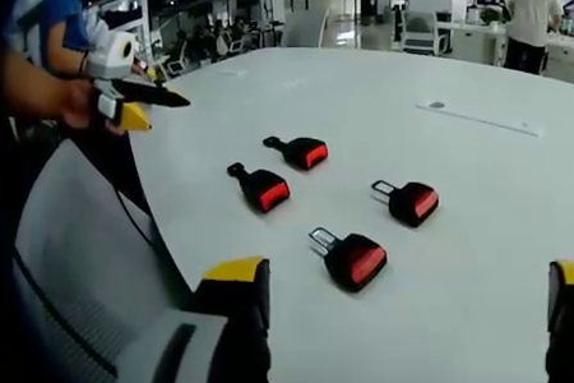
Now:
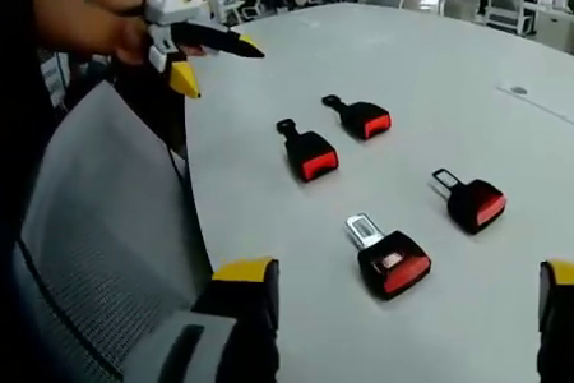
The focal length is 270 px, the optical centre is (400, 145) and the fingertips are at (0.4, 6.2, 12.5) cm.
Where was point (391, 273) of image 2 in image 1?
[355, 267]
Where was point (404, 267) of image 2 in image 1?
[366, 260]
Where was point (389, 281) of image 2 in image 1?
[355, 274]
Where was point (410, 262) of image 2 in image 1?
[369, 256]
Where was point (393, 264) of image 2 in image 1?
[355, 260]
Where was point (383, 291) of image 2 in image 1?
[351, 283]
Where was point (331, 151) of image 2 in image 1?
[281, 182]
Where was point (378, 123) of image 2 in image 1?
[317, 153]
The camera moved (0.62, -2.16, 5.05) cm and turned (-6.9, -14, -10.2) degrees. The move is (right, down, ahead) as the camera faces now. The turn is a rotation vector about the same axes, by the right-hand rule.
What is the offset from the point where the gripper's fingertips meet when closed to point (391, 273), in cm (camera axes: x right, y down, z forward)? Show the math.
In image 1: (355, 267)
Lens distortion: small
Corrected for the turn = (355, 267) rotated by (6.9, 14, 10.2) degrees = (405, 224)
Parallax in y = 224 - 273 = -49 px
Pixels from centre = 224 - 145 = 79 px
Depth = (focal length * move down - pixels from centre * move ahead) / parallax = (270 * (-2.16) - 79 * 5.05) / (-49) = (-583.2 - 398.95) / (-49) = -982.15 / (-49) = 20.0 cm
Right of the camera: about -0.8 cm
Down from the camera: about 10.3 cm
Offset = (right, down, depth) - fingertips = (-0.8, 10.3, 20.0) - (0.4, 6.2, 12.5) = (-1.2, 4.1, 7.5) cm
Between the fingers? no
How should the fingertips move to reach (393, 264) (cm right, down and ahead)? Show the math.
In image 1: (355, 260)
Lens distortion: small
Corrected for the turn = (355, 260) rotated by (6.9, 14, 10.2) degrees = (406, 218)
Parallax in y = 218 - 264 = -46 px
Pixels from centre = 218 - 145 = 73 px
Depth = (focal length * move down - pixels from centre * move ahead) / parallax = (270 * (-2.16) - 73 * 5.05) / (-46) = (-583.2 - 368.65) / (-46) = -951.85 / (-46) = 20.7 cm
Right of the camera: about -0.6 cm
Down from the camera: about 9.8 cm
Offset = (right, down, depth) - fingertips = (-0.6, 9.8, 20.7) - (0.4, 6.2, 12.5) = (-1.0, 3.6, 8.2) cm
Between the fingers? no
